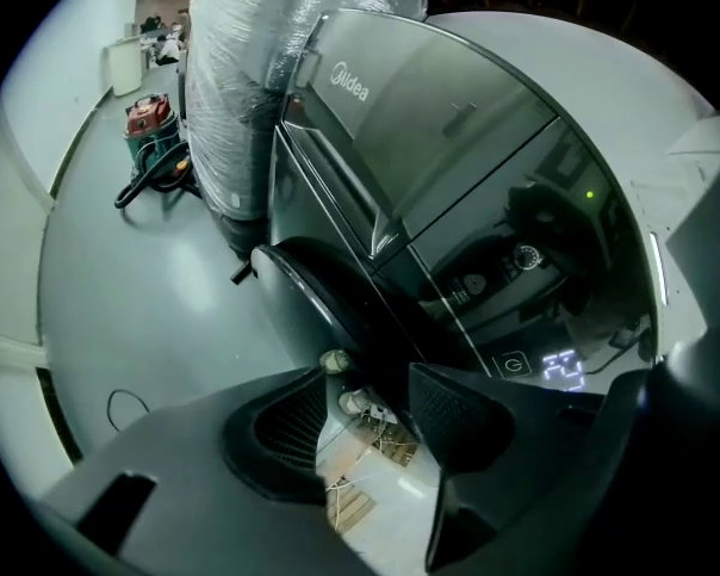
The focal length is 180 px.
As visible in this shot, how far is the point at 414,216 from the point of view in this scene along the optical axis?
0.089 m

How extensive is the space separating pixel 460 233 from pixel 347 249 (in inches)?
3.50

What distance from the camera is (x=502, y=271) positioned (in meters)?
0.066

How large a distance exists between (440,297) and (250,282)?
82.0cm

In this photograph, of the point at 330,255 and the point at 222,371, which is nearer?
the point at 330,255

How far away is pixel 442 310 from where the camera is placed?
97mm

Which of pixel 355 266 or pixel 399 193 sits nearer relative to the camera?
pixel 399 193

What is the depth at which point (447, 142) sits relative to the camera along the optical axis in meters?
0.061

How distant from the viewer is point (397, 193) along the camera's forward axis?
9.1 centimetres

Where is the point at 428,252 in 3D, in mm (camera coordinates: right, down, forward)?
(36, -19, 91)

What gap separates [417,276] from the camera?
10.2 cm

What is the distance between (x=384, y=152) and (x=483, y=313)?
0.101 m

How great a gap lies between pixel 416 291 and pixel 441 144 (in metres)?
0.080

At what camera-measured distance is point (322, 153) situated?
121 millimetres

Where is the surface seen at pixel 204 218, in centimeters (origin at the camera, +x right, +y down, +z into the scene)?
(-79.0, -34.2, 71.4)

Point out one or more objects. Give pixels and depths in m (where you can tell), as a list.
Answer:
- round dark door (318, 292)
- washing machine (459, 123): 0.053 m

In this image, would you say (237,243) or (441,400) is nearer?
(441,400)

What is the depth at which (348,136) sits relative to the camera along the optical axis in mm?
97
